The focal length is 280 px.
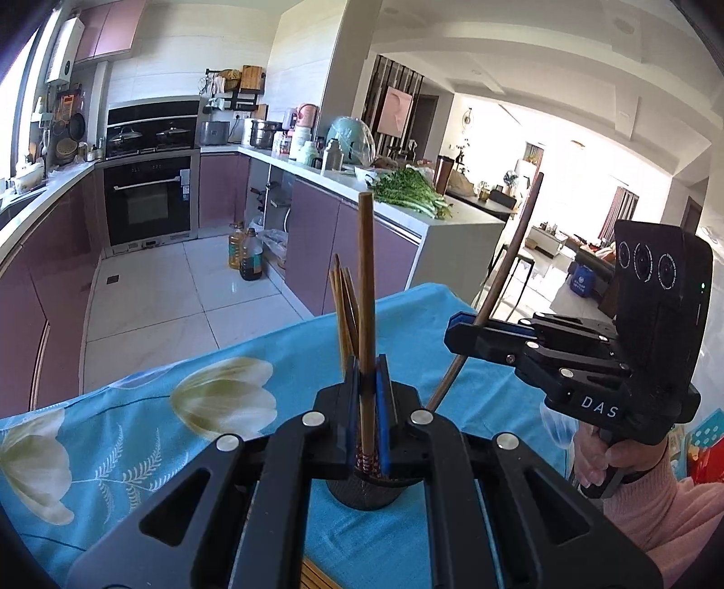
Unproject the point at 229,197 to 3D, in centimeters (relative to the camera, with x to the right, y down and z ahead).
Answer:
(-113.9, -80.2, 204.9)

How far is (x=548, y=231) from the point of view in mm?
4031

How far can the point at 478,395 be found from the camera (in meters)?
0.362

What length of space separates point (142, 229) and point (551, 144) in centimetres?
655.3

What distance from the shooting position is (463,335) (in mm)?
154

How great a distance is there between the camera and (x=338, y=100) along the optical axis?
150.8cm

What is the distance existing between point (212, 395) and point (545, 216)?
6028 mm

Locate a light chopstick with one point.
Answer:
(365, 290)

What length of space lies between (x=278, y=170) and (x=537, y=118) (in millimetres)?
4919

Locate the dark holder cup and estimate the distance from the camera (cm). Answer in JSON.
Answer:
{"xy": [362, 492], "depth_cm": 19.8}

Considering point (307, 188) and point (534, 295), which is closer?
point (307, 188)

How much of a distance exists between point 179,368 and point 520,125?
21.623 ft

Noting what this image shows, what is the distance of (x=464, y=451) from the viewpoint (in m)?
0.063

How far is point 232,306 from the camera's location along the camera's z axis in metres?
1.496

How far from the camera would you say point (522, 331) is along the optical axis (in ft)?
0.523

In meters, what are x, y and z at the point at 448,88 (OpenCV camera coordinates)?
(1.374, -3.355, 3.517)

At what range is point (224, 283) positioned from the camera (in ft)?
5.420

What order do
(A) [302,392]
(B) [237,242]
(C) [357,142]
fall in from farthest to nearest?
(B) [237,242]
(C) [357,142]
(A) [302,392]

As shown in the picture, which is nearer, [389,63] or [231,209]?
[231,209]
